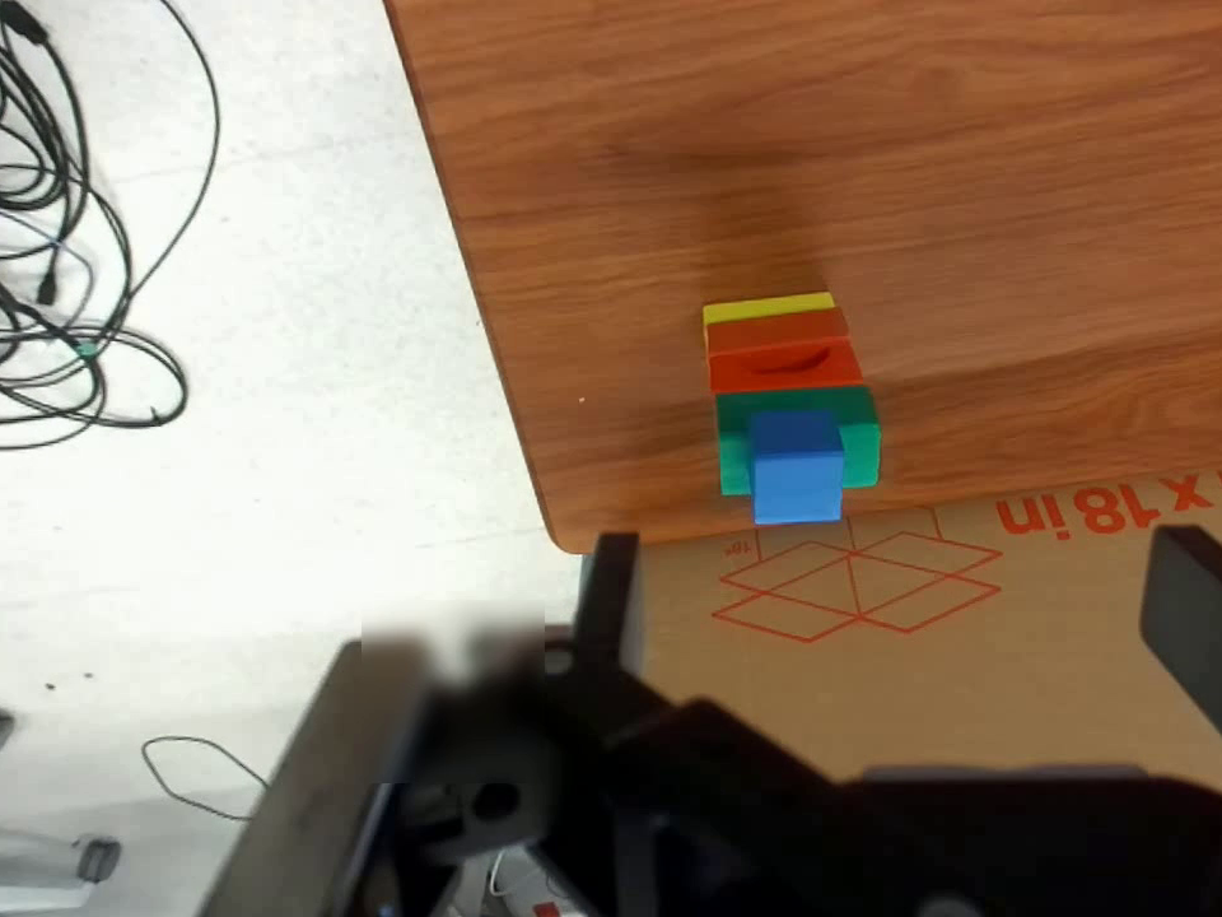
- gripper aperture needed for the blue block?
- 0.032 m
